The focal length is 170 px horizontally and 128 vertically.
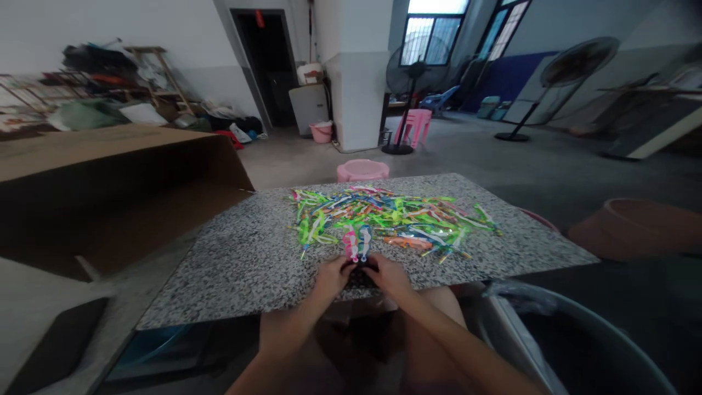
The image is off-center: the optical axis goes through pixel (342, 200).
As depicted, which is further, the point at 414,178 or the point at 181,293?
the point at 414,178

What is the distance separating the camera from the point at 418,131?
231.1cm

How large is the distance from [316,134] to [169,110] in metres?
1.699

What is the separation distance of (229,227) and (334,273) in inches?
18.00

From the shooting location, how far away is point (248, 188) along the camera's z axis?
2.526 feet

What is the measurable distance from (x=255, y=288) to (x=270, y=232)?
0.708 feet

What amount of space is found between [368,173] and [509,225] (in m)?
0.726

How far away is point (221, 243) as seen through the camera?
55.2cm

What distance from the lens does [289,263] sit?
48.1cm

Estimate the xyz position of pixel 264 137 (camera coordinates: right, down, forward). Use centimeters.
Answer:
(-145.9, -156.4, 324.8)

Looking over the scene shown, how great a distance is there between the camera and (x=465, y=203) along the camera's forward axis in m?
0.680

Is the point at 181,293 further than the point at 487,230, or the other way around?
the point at 487,230

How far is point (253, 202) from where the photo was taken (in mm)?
731

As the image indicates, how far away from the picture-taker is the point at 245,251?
519 mm

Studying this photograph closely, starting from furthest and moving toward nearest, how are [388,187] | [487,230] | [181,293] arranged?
1. [388,187]
2. [487,230]
3. [181,293]

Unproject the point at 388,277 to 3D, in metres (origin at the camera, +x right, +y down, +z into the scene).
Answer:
(0.091, 0.205, 0.346)

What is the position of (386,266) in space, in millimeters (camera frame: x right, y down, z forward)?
(90, 183, 362)

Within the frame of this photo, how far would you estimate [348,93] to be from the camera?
6.114 ft

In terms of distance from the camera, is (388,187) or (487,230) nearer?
(487,230)

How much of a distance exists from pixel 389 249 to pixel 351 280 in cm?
15.8

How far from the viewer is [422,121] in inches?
87.59

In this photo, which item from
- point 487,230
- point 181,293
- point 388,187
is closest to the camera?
point 181,293

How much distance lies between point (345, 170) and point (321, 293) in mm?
913
